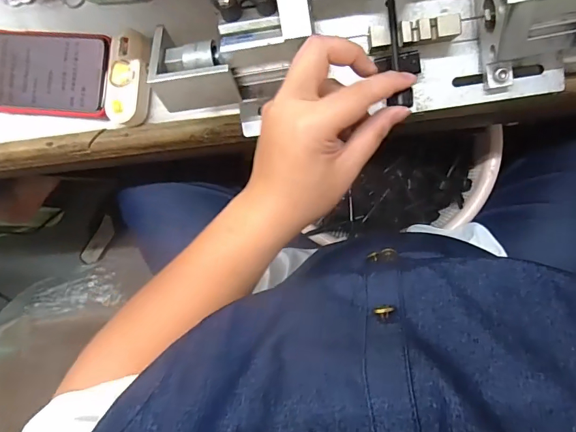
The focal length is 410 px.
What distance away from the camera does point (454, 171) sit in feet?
1.790

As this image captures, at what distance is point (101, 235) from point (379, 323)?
110.6 centimetres

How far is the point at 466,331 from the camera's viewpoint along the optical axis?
22.2 centimetres

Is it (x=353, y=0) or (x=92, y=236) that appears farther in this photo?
(x=92, y=236)

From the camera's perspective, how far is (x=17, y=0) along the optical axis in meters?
0.419

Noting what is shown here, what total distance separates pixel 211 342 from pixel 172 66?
0.205m

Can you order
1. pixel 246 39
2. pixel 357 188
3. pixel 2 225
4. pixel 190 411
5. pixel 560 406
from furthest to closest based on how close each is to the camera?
pixel 2 225 → pixel 357 188 → pixel 246 39 → pixel 190 411 → pixel 560 406

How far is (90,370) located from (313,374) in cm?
19.3

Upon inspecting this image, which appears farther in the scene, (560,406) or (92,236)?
(92,236)

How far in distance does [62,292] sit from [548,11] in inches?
29.48

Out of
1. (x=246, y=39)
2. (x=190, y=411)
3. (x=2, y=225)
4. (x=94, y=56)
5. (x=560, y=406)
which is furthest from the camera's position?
(x=2, y=225)

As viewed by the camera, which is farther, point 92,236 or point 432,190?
point 92,236

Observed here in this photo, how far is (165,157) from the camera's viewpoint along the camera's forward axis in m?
0.455

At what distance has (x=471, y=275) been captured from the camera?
0.816 feet

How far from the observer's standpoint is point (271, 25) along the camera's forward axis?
293 mm

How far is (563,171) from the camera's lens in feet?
1.532

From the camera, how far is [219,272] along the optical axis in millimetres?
307

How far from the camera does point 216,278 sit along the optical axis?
30.8 centimetres

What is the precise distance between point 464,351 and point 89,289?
620 millimetres

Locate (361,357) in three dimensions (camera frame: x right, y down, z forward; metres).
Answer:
(0.040, 0.075, 0.225)

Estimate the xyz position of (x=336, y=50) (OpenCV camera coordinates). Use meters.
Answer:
(0.031, -0.103, 0.249)

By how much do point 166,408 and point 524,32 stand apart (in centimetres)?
33.7

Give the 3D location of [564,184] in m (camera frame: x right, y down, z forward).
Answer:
(0.334, -0.038, 0.467)
